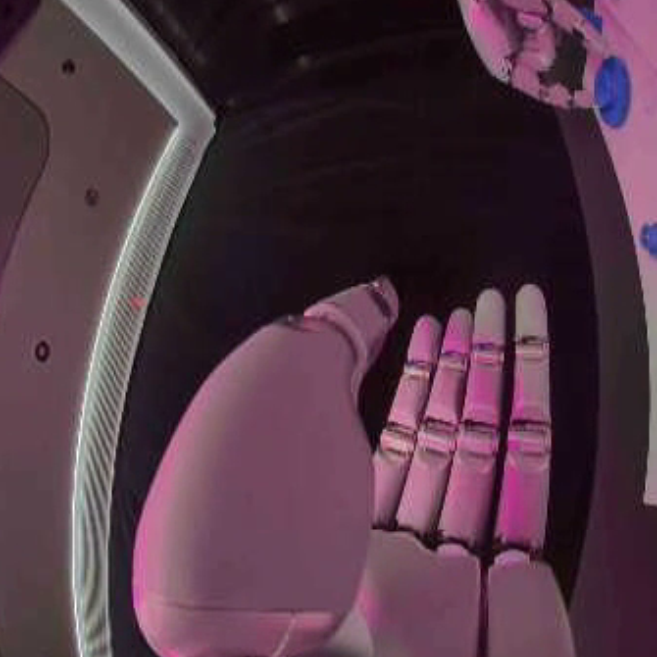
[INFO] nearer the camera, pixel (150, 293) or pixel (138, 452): pixel (138, 452)
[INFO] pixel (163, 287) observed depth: 45 inches
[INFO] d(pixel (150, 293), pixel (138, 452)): 24 inches
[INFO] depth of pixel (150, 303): 46 inches
